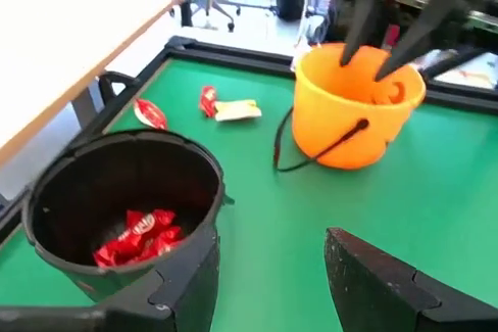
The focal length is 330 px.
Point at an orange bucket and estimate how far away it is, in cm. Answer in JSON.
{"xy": [327, 100], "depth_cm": 42.1}
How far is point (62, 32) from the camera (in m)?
0.781
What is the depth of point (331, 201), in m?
0.476
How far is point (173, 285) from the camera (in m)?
0.068
